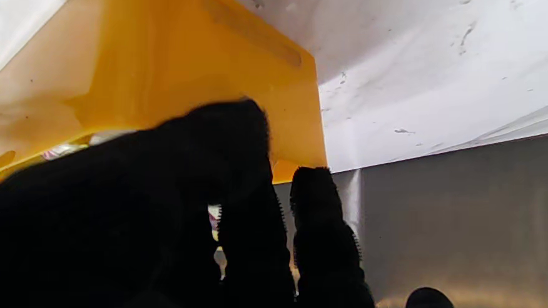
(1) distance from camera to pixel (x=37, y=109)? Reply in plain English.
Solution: I'd say 12.5 cm.
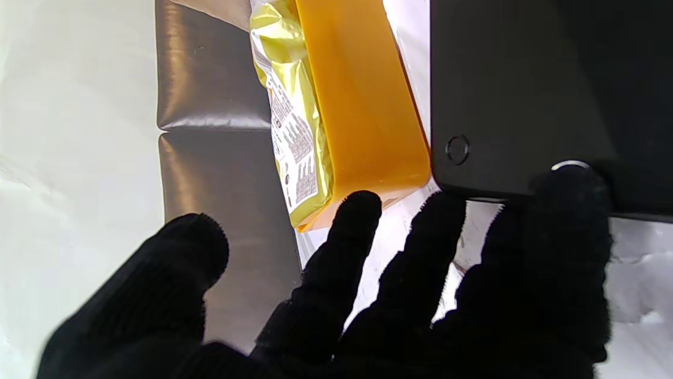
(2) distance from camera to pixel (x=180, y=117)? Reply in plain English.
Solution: I'd say 53.5 cm.
